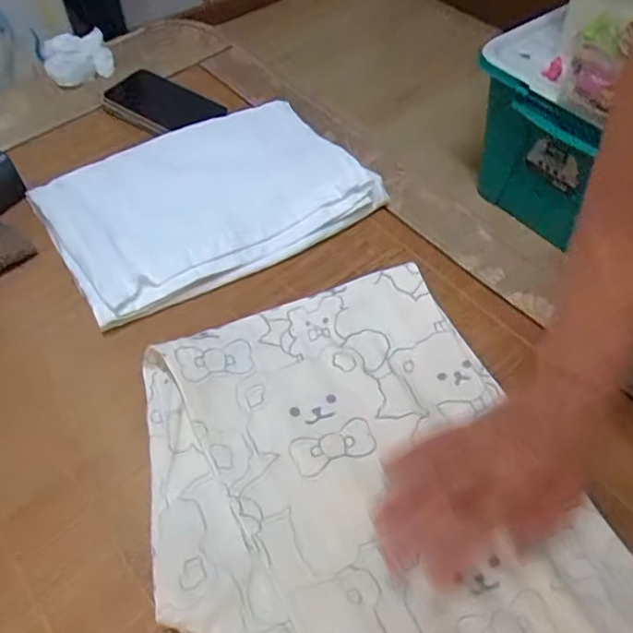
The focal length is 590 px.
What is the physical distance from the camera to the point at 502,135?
109.5cm

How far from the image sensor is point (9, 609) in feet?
1.250

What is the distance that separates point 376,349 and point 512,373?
0.376 feet

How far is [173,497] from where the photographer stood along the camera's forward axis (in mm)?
423

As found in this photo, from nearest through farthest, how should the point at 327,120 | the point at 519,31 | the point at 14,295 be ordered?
1. the point at 14,295
2. the point at 519,31
3. the point at 327,120

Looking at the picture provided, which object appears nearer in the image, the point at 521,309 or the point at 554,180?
the point at 521,309

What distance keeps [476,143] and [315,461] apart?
141.5 centimetres

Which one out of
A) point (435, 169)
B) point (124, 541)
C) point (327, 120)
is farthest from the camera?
point (435, 169)

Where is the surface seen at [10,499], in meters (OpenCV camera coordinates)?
(-0.219, 0.131, 0.420)

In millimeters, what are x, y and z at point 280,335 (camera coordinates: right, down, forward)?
(-31, 16, 506)

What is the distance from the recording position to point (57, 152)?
665 millimetres

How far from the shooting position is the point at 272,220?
0.558 m

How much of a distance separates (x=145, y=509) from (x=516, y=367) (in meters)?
0.315

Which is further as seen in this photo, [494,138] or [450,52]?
[450,52]

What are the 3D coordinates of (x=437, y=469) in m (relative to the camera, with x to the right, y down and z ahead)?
(0.077, 0.097, 0.373)

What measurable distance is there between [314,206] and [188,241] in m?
0.124

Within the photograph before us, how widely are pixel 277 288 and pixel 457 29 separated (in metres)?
1.142

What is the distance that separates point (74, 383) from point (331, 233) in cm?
27.1

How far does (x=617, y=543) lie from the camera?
1.308ft

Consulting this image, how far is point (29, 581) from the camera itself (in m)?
0.391

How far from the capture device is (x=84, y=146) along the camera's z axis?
675 millimetres

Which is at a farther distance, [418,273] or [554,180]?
[554,180]

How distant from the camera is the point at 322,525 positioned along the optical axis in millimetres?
408
